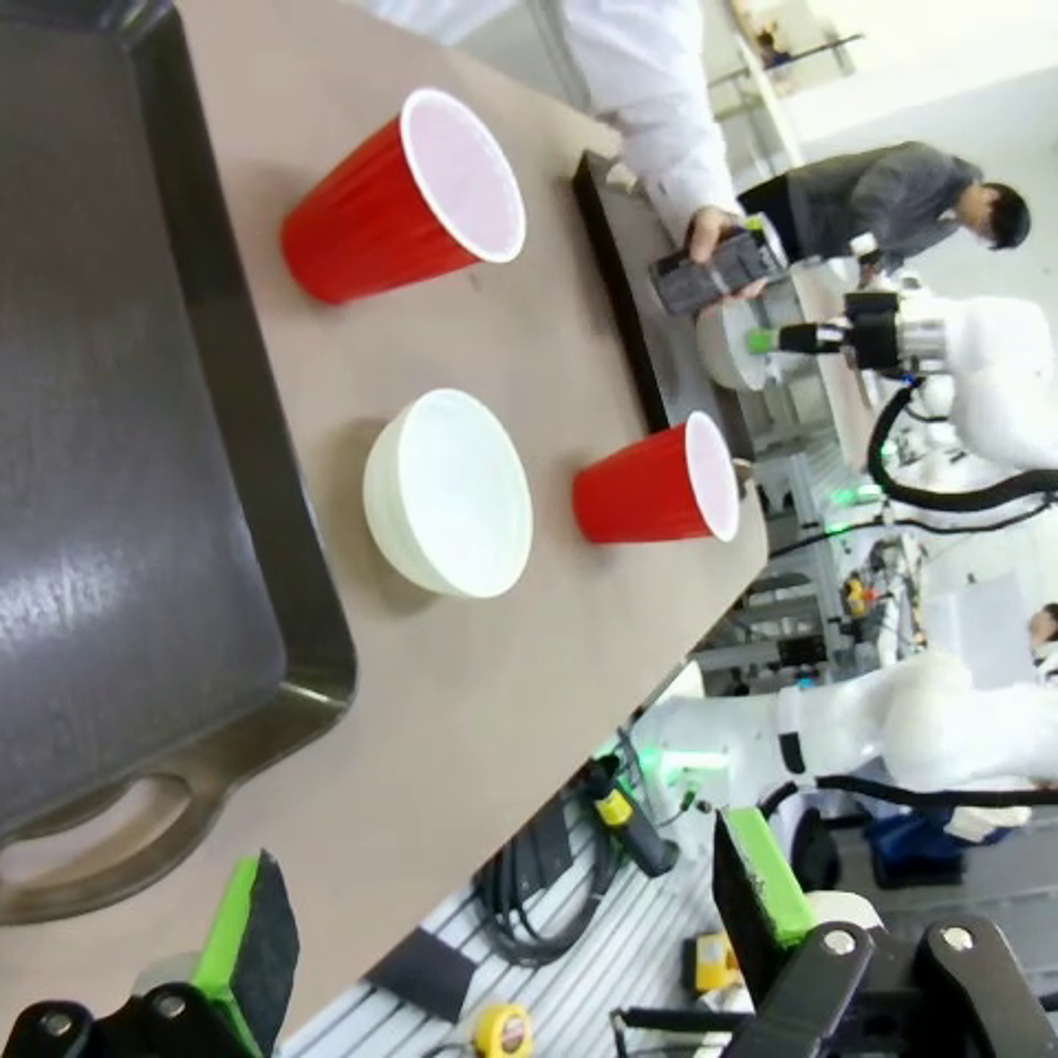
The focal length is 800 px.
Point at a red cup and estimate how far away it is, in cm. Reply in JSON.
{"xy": [426, 203], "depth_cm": 34.3}
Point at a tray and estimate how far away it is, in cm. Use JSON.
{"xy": [49, 594], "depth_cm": 28.4}
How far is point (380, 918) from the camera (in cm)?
38.5
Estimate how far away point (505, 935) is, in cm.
68.8
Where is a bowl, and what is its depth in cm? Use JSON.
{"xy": [450, 519], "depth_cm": 43.1}
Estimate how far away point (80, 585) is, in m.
0.295
